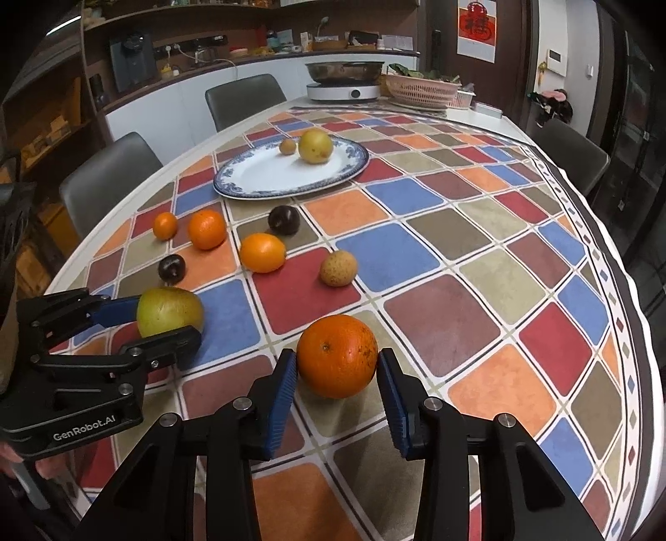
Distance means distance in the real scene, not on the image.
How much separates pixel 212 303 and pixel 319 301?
0.087m

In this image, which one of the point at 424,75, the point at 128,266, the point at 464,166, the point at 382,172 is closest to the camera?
the point at 128,266

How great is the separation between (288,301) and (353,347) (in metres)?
0.090

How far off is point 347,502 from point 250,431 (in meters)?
0.083

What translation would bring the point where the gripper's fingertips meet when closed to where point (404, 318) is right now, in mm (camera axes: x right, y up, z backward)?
(46, 15, -42)

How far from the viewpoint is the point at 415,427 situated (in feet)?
0.222

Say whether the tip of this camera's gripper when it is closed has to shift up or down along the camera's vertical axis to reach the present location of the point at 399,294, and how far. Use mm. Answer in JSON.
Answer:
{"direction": "up", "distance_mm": 31}

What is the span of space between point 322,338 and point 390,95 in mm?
926

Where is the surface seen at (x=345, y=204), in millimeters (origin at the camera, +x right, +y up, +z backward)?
(9, 87, -261)

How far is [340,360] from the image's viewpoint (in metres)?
0.105

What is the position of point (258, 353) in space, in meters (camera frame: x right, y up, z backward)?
(-0.051, -0.044, -0.160)

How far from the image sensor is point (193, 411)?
132 mm

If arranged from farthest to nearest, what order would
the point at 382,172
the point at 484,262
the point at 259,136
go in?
the point at 259,136 → the point at 382,172 → the point at 484,262

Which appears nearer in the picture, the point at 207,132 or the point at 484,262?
the point at 484,262

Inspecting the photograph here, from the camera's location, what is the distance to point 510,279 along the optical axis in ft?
0.618

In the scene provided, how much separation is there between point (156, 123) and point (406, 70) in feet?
3.224

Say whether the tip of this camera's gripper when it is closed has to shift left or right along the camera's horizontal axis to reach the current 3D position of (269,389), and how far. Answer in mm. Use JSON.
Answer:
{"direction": "left", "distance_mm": 25}

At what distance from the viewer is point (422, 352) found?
0.507 ft

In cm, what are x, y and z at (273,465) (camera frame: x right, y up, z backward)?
(-3.5, -9.9, -11.4)

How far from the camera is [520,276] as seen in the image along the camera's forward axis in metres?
0.190

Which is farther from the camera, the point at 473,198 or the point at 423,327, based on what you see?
the point at 473,198

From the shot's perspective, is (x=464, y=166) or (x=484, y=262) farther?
(x=464, y=166)

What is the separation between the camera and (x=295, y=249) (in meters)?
0.221

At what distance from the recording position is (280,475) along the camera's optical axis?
0.110 meters

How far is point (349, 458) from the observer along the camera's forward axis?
0.116 m

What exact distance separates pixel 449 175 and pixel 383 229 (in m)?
0.168

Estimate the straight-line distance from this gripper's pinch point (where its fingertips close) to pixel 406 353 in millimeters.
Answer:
51
